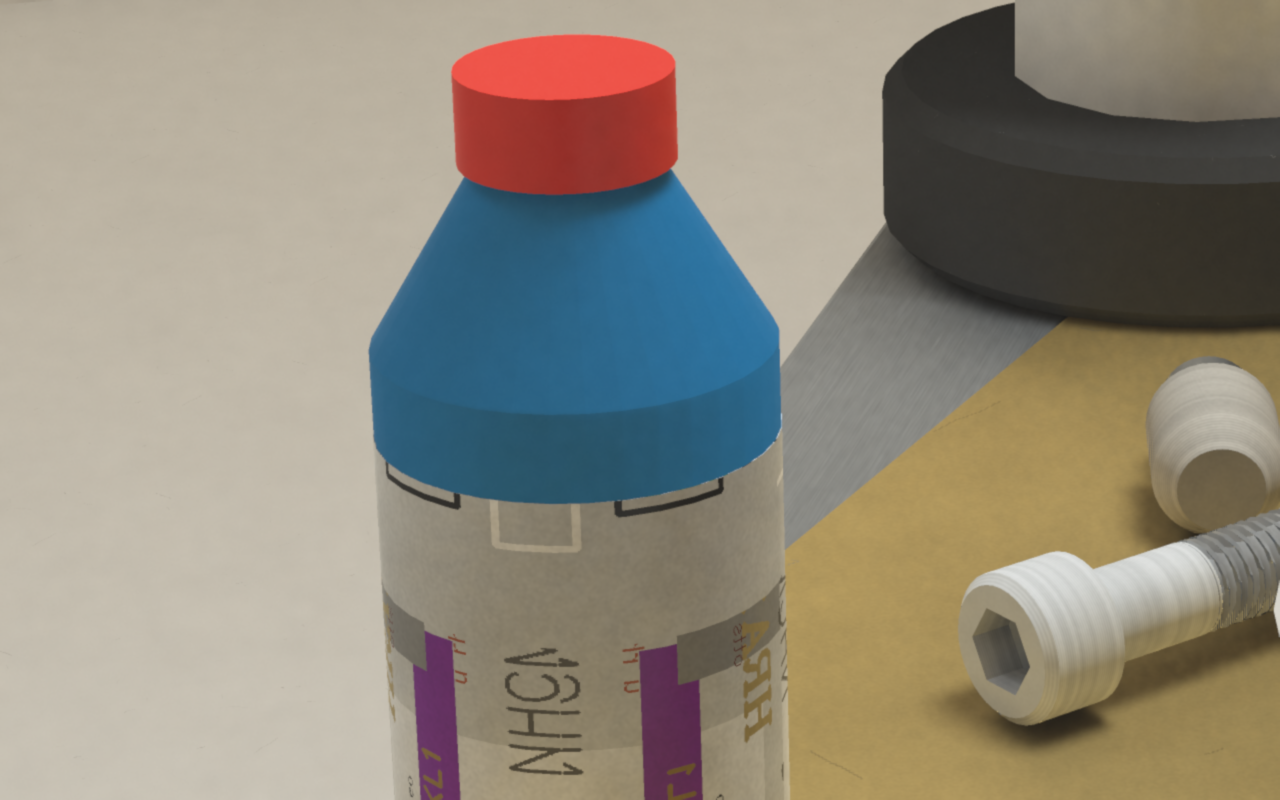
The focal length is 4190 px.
Quick check: how far is point x=750, y=1 from the bottle seen at x=579, y=458? Round it.
9 feet
What's the z-distance of the plug seen at x=1213, y=445 from the camera? Round it.
2 feet
Tell me how far into the scene the bottle seen at x=579, y=458 sits, measured from the camera. Round it.
2 feet
Distance, point x=371, y=597 to point x=1258, y=735? Round it.
5 feet
Depth to point x=1258, y=735, please. Round it.
2 feet
Tell me the distance from the viewpoint to point x=1066, y=708. Round it.
2 feet
Need the closer of point x=370, y=621 and point x=80, y=255 to the camera.
Point x=370, y=621
